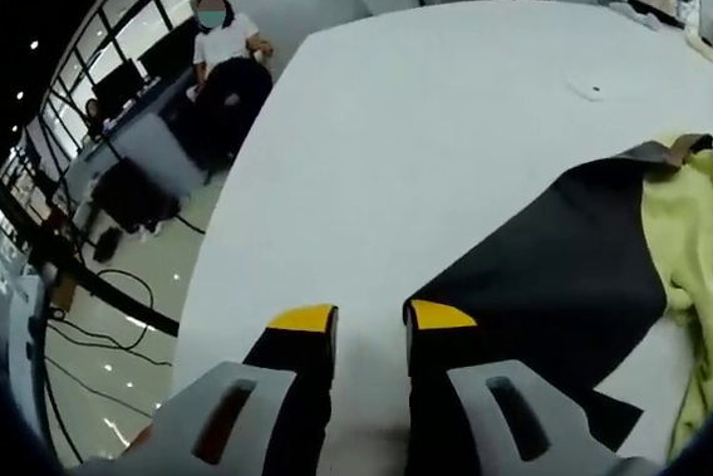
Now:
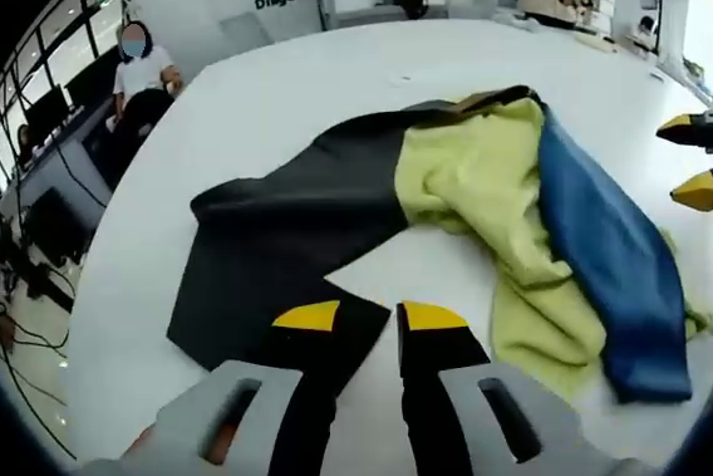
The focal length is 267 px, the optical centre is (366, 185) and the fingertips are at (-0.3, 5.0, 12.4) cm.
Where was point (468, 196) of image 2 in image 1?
[708, 293]
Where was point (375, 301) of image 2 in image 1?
[633, 404]
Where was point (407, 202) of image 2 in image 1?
[668, 298]
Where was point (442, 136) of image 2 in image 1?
[675, 199]
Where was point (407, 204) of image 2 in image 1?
[668, 300]
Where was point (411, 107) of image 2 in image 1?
[638, 151]
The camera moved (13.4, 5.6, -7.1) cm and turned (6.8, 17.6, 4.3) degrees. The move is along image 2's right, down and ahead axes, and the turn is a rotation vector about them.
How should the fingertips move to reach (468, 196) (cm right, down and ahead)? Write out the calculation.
In image 1: (708, 293)
Lens distortion: too large to triangulate
Depth by eye ≈ 16.5 cm
Right of the camera ≈ 6.7 cm
Down from the camera ≈ 0.7 cm
From the fingertips = (right, down, depth) - fingertips = (6.7, 0.7, 16.5) - (-0.3, 5.0, 12.4) = (7.0, -4.3, 4.1) cm
Between the fingers? no
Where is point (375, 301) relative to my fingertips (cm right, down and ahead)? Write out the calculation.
In image 1: (633, 404)
Lens distortion: too large to triangulate
Depth by eye ≈ 14.8 cm
Right of the camera ≈ 0.5 cm
Down from the camera ≈ 6.8 cm
From the fingertips = (right, down, depth) - fingertips = (0.5, 6.8, 14.8) - (-0.3, 5.0, 12.4) = (0.8, 1.8, 2.4) cm
Between the fingers? no
